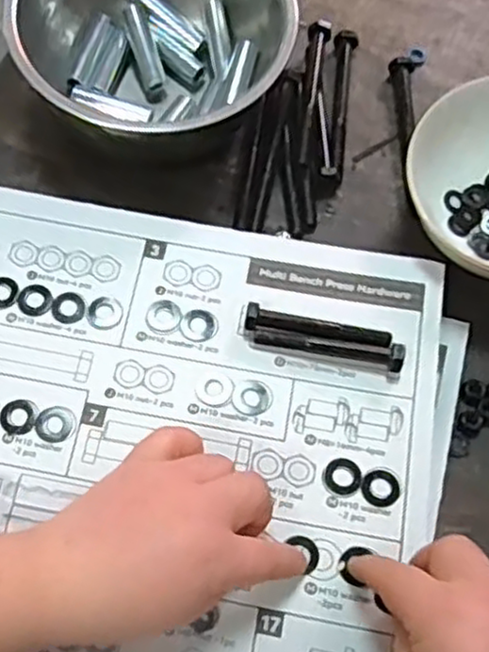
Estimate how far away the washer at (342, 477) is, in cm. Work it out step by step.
Opposite edges: (322, 477), (363, 477)
Real span ≈ 2.1 cm
Apparent span = 363 - 322 = 41 px
Focal length ≈ 710 px
Depth = focal length × real span / apparent span = 710 × 2.1 / 41 = 36.4 cm
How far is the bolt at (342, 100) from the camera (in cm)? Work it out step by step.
Opposite edges: (346, 30), (337, 188)
Real span ≈ 10.7 cm
Apparent span = √((346 - 337)² + (188 - 30)²) = 158 px
Depth = focal length × real span / apparent span = 710 × 10.7 / 158 = 48.1 cm
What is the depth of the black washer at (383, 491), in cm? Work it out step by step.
Opposite edges: (360, 489), (400, 489)
Real span ≈ 2.1 cm
Apparent span = 400 - 360 = 40 px
Depth = focal length × real span / apparent span = 710 × 2.1 / 40 = 37.3 cm
